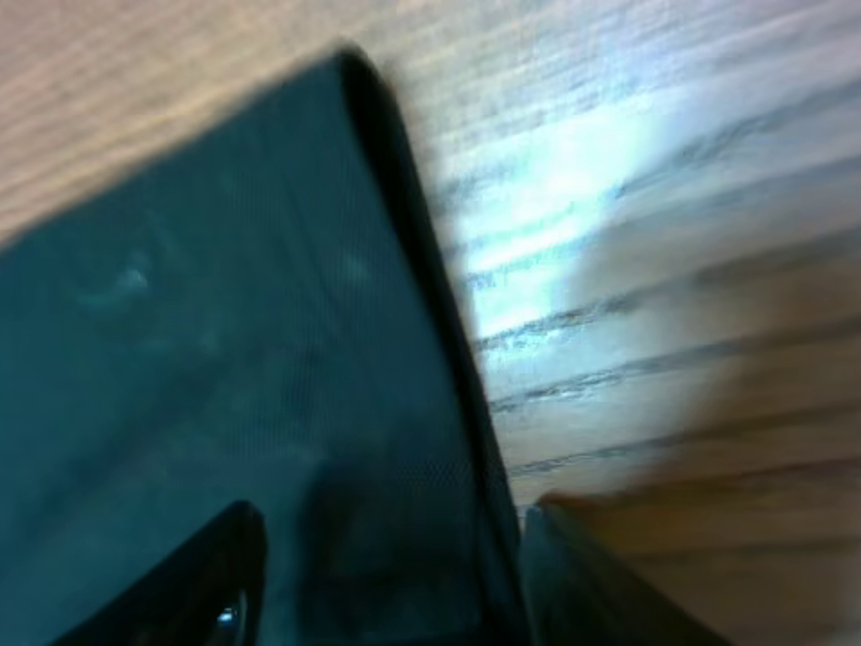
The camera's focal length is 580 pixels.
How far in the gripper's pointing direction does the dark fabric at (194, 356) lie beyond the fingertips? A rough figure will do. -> Around 0.04 m.
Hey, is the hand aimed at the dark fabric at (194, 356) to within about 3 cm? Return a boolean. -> False
